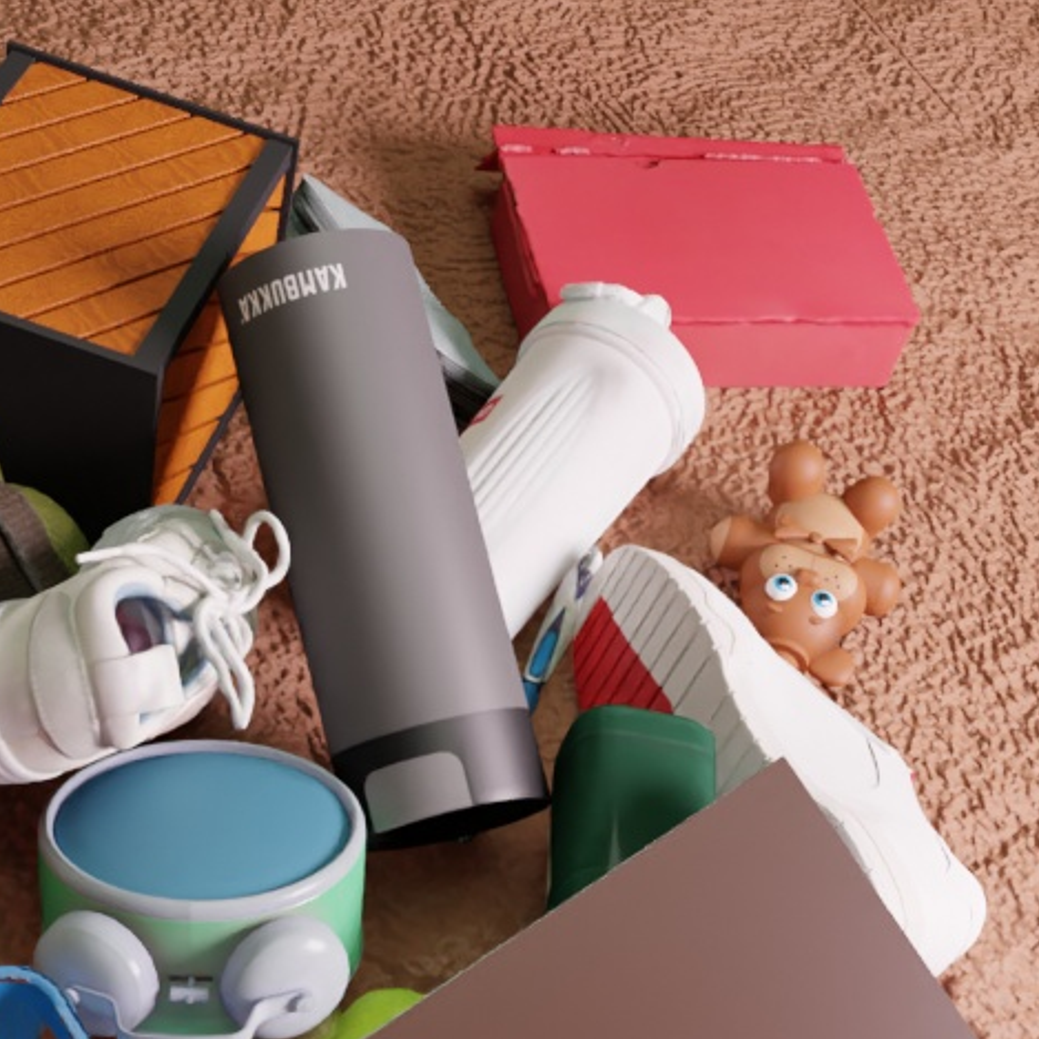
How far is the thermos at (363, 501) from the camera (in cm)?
82.5
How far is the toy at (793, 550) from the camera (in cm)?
96.2
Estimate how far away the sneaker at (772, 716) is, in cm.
88.5
